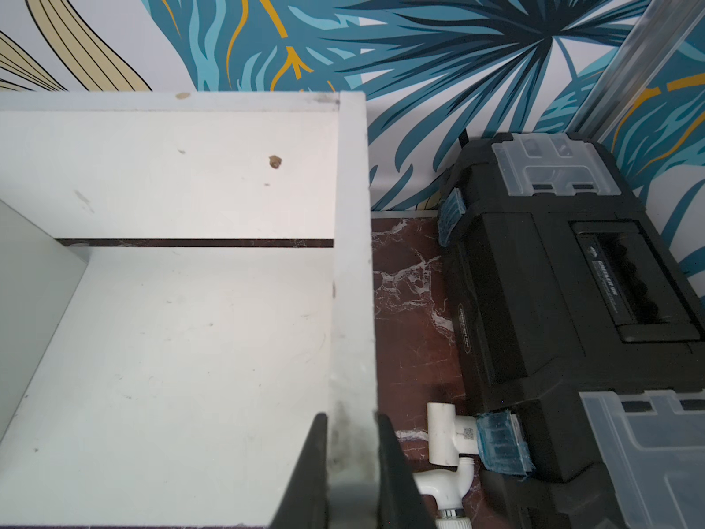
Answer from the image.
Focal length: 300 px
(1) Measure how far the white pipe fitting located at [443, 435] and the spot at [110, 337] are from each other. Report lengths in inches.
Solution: 13.5 inches
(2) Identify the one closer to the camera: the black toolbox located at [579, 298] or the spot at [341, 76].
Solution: the black toolbox located at [579, 298]
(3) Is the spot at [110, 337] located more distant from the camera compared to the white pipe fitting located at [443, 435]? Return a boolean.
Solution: false
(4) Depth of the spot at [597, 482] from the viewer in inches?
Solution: 8.3 inches
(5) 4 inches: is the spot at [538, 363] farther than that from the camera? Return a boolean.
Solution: true
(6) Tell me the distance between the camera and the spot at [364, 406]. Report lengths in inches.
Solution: 2.8 inches
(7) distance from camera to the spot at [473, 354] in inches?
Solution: 14.0 inches
